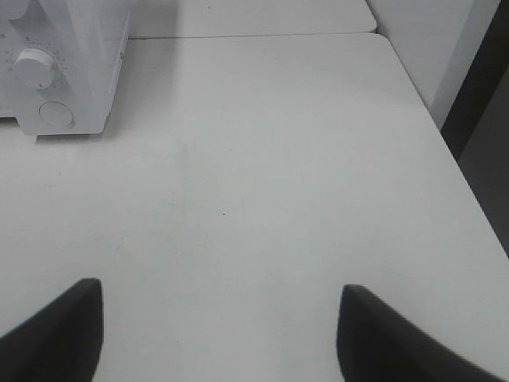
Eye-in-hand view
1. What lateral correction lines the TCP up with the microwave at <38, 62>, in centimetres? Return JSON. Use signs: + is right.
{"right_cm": -16.9}
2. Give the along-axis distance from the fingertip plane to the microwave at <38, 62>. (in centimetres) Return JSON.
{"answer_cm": 34.3}
